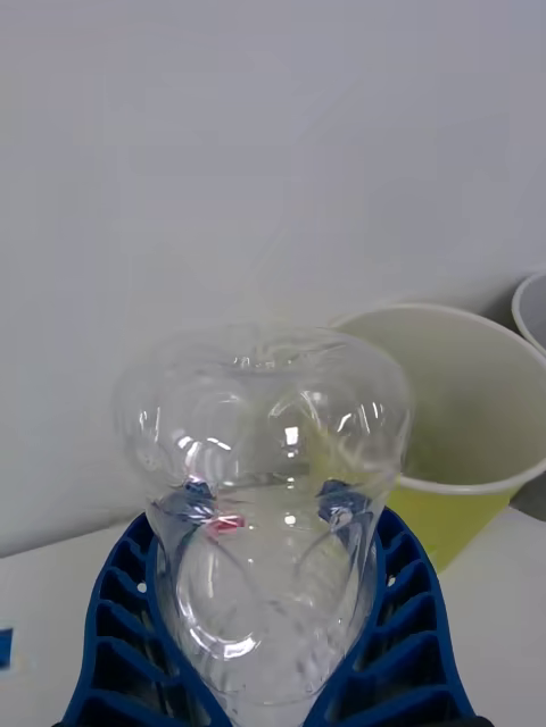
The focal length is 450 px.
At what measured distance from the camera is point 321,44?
0.916 feet

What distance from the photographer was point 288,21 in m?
0.266

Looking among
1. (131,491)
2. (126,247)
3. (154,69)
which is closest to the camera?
(154,69)

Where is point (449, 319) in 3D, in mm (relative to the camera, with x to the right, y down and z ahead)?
(173, -45, 431)

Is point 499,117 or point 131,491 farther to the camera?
point 131,491

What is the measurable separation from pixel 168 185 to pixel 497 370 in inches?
13.07

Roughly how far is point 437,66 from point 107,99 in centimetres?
22.2

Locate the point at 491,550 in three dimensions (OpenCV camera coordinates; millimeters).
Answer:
(246, 206, 495)

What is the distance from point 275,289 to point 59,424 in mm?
238

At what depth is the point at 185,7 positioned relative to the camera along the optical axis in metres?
0.249

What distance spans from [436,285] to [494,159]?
11.8 centimetres

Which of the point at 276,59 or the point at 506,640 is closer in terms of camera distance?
the point at 276,59

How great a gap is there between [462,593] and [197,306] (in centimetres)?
39.9

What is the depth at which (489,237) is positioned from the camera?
16.47 inches

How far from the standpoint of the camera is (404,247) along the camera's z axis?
39.5cm

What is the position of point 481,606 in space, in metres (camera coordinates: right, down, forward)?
(0.215, 0.246, 0.454)

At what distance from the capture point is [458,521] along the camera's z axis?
0.341 metres

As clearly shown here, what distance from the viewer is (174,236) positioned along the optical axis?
0.331 meters

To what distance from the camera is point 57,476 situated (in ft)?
1.515

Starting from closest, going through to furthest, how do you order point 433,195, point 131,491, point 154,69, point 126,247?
point 154,69 < point 126,247 < point 433,195 < point 131,491

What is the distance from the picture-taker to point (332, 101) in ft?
0.991

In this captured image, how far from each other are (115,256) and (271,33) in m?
0.177

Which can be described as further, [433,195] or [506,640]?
[506,640]
